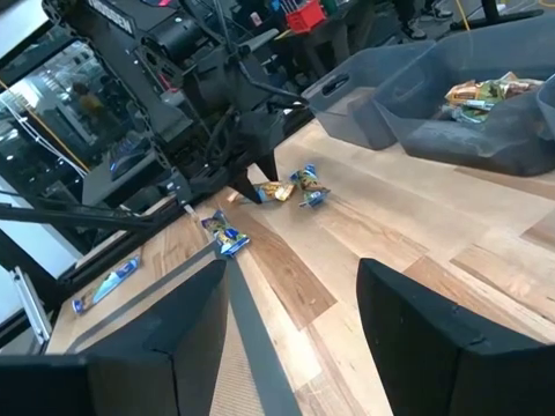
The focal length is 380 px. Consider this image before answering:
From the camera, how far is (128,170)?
3.472 ft

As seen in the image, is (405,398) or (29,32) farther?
(29,32)

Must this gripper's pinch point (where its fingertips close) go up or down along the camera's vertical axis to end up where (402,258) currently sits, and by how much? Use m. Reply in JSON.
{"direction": "down", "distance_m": 0.026}

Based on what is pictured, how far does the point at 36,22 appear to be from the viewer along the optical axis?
3.238 meters

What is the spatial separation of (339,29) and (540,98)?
2.413 metres

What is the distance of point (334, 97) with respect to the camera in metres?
0.665

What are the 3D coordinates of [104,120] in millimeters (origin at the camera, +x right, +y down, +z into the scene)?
(-1693, -854, 3562)

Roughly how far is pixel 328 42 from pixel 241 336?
2562 mm

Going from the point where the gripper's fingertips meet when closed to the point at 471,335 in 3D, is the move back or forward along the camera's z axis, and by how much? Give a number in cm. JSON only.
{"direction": "back", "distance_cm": 4.6}

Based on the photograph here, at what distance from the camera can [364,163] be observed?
0.510m

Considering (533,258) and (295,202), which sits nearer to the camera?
(533,258)

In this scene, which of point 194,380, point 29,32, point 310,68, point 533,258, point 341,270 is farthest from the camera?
point 29,32

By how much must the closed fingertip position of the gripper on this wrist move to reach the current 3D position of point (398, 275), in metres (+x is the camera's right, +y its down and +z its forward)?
(0.025, -0.002, -0.016)

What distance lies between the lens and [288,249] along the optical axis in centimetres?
44.5

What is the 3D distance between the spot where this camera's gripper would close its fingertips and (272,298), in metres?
0.287

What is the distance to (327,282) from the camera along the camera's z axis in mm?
363

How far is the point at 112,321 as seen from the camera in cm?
53.4

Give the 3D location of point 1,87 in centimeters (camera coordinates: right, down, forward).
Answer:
(-256.2, -112.3, 330.8)

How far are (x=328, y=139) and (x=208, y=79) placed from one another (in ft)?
0.895

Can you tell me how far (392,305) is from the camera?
0.082 meters

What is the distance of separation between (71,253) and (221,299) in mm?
3729

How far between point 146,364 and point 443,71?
531 mm

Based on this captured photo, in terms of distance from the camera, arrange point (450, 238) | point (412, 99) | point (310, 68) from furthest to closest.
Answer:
point (310, 68)
point (412, 99)
point (450, 238)

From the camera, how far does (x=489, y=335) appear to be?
0.063 metres

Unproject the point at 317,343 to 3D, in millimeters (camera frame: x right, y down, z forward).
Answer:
(32, 112, 310)

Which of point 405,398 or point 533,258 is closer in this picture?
point 405,398

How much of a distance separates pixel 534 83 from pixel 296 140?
42.4cm
